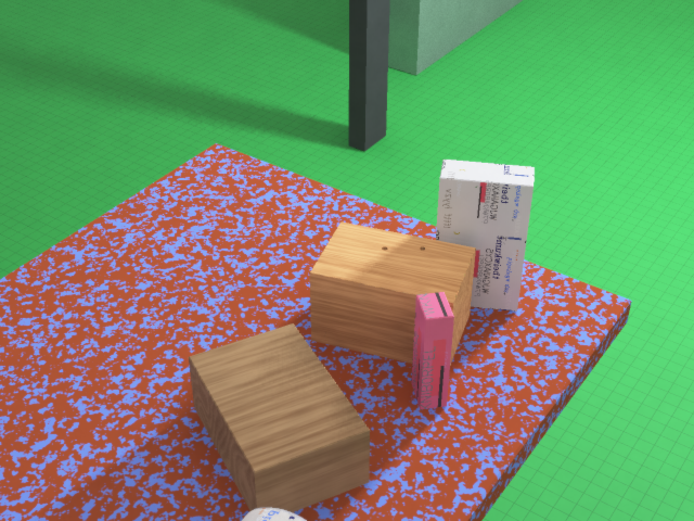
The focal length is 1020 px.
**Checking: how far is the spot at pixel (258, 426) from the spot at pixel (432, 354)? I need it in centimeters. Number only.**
15.0

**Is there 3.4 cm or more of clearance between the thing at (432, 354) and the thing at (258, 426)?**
yes

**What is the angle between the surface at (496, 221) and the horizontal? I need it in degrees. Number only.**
90

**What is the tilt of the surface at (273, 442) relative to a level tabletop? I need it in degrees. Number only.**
0

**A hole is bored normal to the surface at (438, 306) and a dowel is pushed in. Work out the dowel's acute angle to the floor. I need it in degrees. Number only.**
90

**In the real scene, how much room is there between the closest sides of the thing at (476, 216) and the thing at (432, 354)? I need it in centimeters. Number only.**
10.3

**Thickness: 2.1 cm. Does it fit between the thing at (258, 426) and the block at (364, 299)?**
yes

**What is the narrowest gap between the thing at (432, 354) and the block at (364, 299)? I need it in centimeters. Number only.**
1.4

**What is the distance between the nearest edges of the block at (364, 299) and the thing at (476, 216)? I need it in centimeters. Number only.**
0.5

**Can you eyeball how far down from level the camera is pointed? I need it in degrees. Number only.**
37

